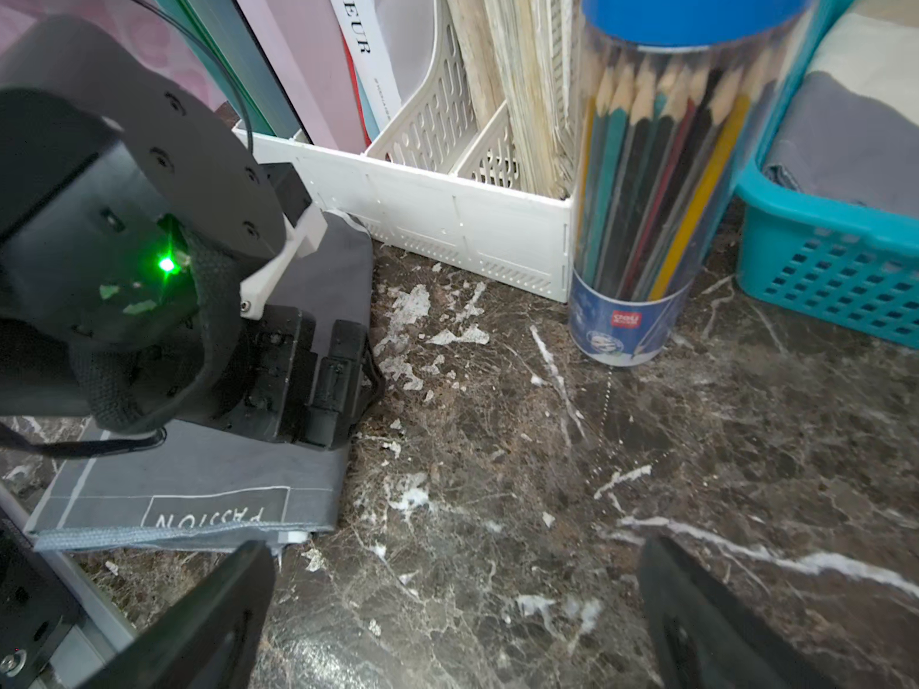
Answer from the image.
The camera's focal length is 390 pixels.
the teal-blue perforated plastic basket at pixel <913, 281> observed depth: 187 mm
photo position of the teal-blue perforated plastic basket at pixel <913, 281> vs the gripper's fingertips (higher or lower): Higher
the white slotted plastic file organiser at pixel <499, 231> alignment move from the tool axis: 32 mm right and 28 mm up
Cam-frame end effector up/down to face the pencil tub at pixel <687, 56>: Up
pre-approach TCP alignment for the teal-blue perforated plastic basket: 220 mm right and 28 mm up
